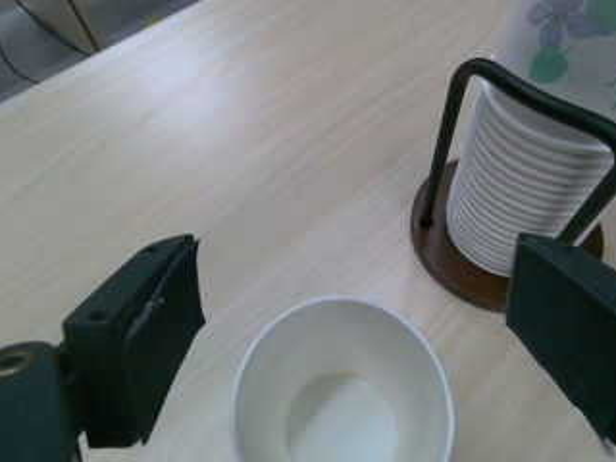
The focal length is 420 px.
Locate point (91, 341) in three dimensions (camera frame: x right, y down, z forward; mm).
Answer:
(-33, 17, 64)

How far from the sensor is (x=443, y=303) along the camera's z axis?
0.232 m

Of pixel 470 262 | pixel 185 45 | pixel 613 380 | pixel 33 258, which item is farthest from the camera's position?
pixel 185 45

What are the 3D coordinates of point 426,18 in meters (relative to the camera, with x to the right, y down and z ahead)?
(0.107, -0.192, 0.373)

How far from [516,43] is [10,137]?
1.176 ft

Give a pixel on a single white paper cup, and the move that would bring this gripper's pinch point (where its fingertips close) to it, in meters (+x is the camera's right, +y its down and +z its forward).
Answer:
(343, 395), offset (0.007, 0.076, 0.097)

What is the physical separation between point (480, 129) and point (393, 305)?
0.106 meters

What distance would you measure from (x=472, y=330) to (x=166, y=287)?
0.618ft

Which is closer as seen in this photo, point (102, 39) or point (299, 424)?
point (299, 424)

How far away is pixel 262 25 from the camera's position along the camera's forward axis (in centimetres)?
38.6

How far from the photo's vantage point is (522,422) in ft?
0.648

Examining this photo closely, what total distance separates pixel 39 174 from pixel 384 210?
0.250 m

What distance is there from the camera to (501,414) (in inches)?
7.87

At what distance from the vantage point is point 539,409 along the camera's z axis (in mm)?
200

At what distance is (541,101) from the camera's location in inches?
5.10

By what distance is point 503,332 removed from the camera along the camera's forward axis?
220 mm

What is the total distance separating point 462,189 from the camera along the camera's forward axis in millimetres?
208

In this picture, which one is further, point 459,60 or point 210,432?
point 459,60
